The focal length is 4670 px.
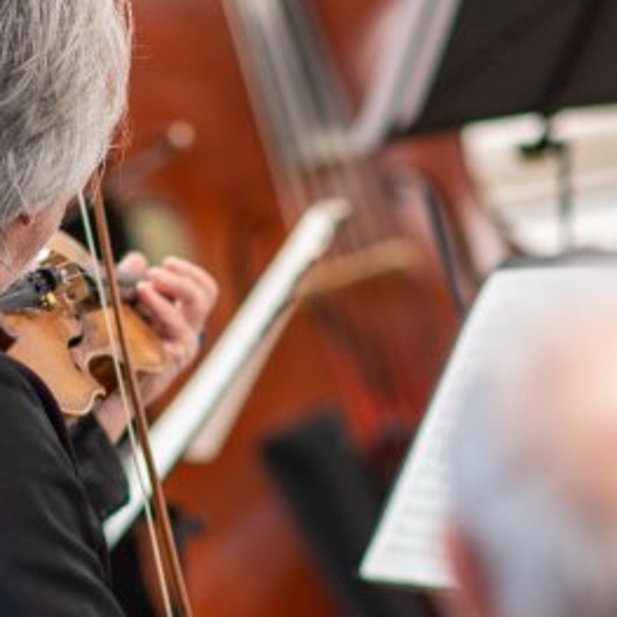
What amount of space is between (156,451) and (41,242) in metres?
0.83

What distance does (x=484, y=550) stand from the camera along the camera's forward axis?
6.70 feet

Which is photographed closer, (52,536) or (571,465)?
(571,465)

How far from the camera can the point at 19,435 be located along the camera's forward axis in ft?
9.99

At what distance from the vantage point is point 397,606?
20.9 feet

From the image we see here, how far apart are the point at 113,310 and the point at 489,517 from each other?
167cm

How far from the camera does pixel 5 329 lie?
3.56 metres

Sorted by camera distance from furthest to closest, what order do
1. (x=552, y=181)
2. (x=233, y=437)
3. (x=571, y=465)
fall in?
1. (x=552, y=181)
2. (x=233, y=437)
3. (x=571, y=465)

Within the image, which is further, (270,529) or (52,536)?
(270,529)

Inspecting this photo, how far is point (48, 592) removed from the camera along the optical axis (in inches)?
118

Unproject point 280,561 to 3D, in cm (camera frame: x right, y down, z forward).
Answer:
(-4, 35, 649)

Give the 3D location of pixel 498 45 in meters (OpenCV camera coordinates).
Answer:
(0.24, -0.33, 5.89)

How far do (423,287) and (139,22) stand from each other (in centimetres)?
58

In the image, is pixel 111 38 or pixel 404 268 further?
pixel 404 268

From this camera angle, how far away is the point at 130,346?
3858 millimetres

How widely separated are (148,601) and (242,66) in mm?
1345

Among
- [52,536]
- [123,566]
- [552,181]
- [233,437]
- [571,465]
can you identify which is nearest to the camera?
[571,465]

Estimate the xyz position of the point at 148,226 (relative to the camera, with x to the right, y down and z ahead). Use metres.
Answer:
(-0.37, -0.19, 10.73)

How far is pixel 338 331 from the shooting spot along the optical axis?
6.48 metres

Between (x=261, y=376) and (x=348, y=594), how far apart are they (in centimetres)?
33

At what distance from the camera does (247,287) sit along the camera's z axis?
6.54 metres

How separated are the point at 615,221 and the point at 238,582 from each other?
265cm

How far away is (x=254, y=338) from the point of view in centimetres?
425
